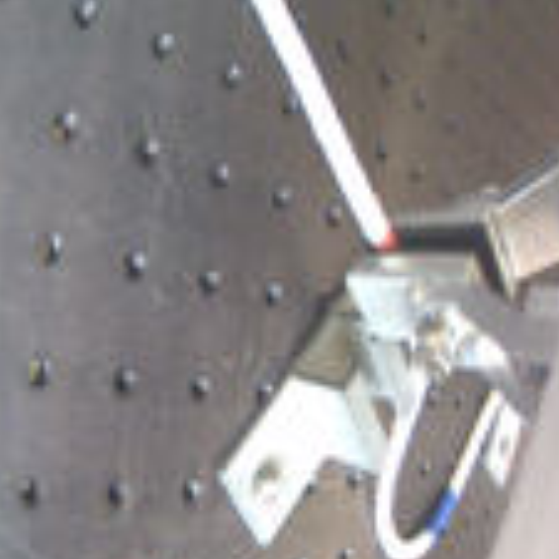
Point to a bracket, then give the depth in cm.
(324, 418), 16.9 centimetres
